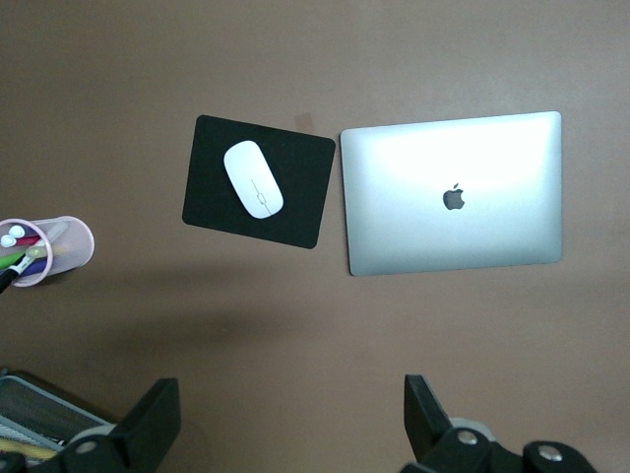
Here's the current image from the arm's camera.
How far would I have to move to get from the silver laptop at pixel 453,197 to the spot at pixel 546,67 in a straight line? Don't guess: give "absent" if it isn't shown. -> 0.213 meters
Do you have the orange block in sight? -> no
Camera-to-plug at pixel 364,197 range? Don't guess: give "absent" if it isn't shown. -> absent
